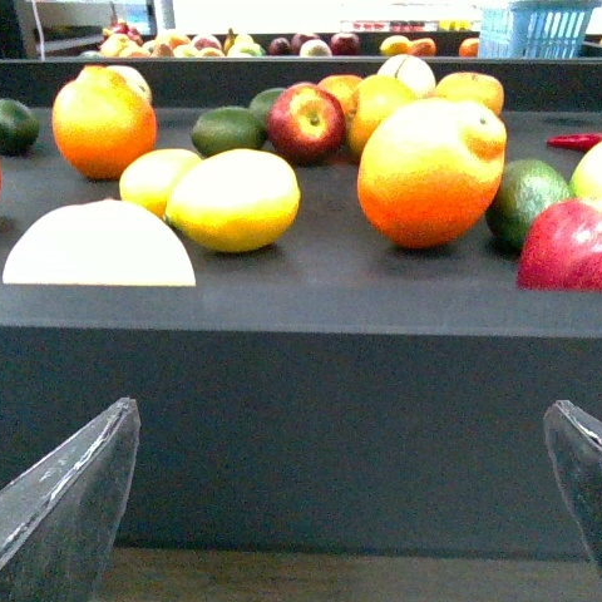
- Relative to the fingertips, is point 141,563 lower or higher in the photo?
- Lower.
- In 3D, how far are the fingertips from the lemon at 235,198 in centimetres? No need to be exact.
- 23 cm.
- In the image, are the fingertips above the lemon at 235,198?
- No.
